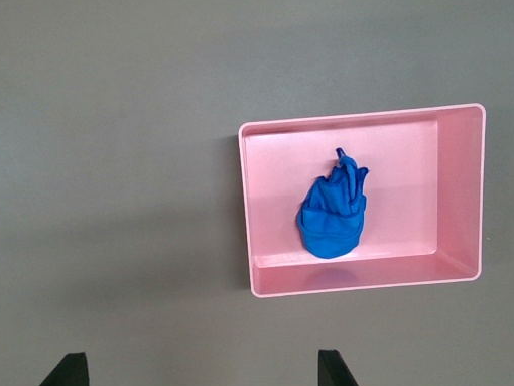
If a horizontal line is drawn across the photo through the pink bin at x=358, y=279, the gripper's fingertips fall below it.
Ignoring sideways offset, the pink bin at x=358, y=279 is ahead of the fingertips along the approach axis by 15.5 inches.
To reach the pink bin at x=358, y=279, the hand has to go right.
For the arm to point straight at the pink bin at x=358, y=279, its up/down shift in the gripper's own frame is 3.1 inches down.
